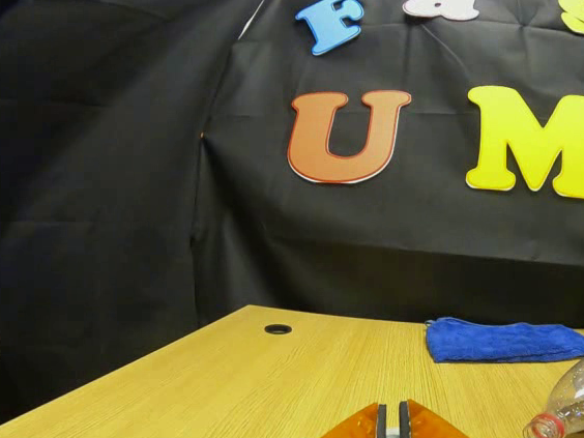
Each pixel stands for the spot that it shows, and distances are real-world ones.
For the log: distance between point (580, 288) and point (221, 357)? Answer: 0.685 metres
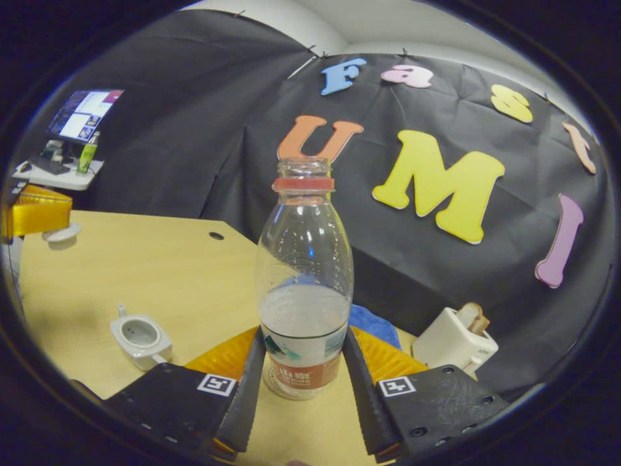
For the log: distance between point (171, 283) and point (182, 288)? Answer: 0.025 metres
